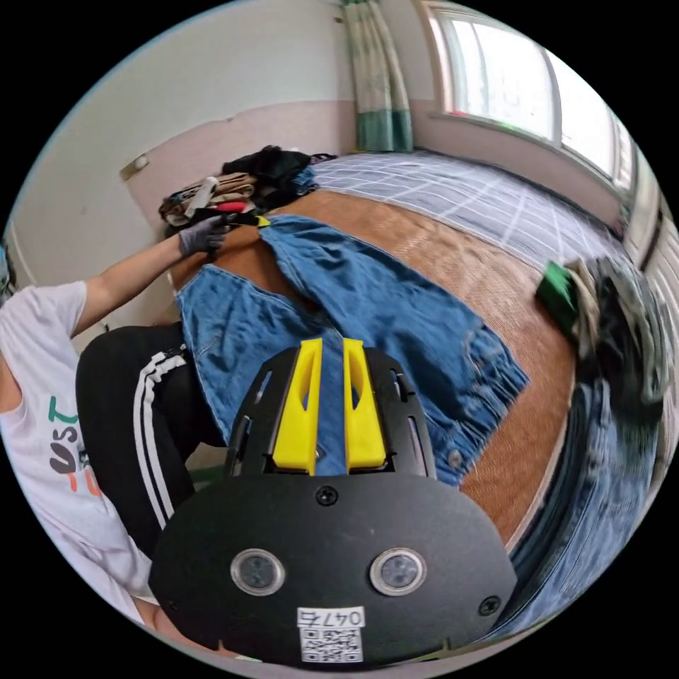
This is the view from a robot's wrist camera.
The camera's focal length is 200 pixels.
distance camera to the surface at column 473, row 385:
238 millimeters
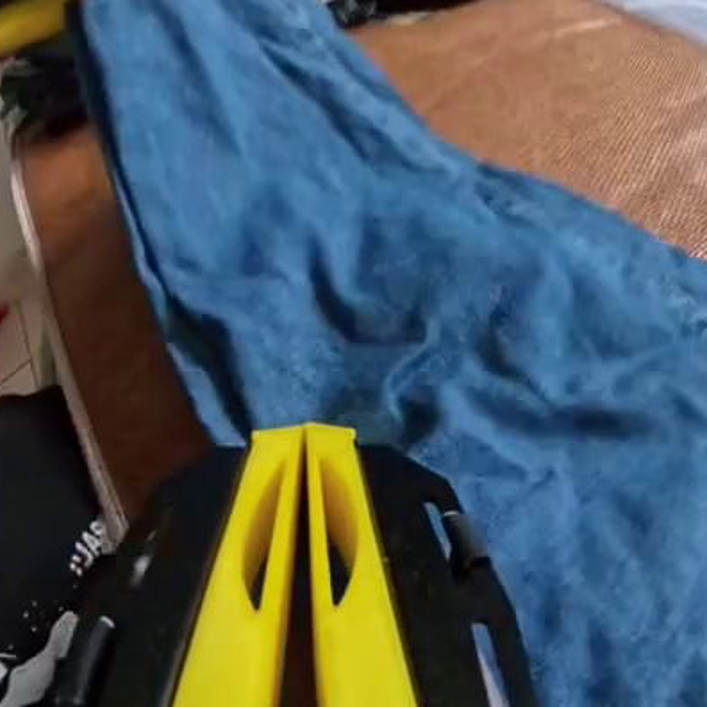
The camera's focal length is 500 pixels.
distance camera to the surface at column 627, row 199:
318 millimeters
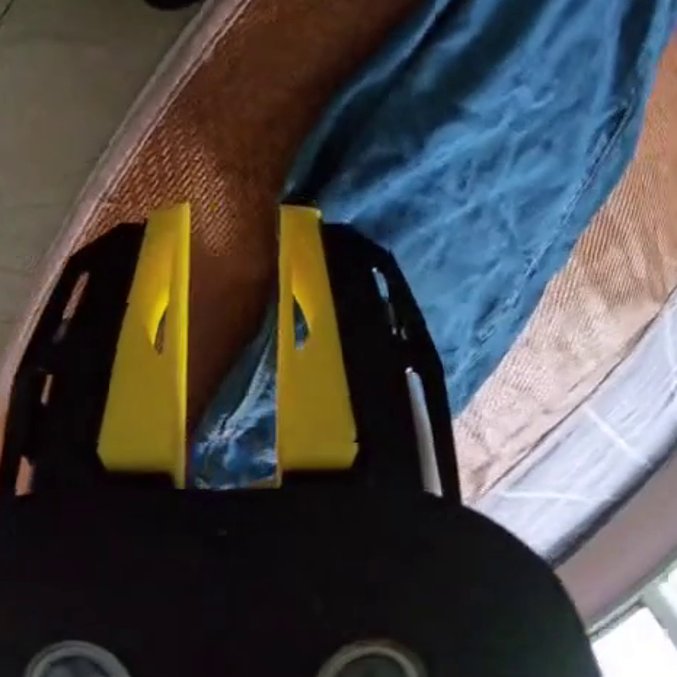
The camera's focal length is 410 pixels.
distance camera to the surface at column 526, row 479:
835 millimeters
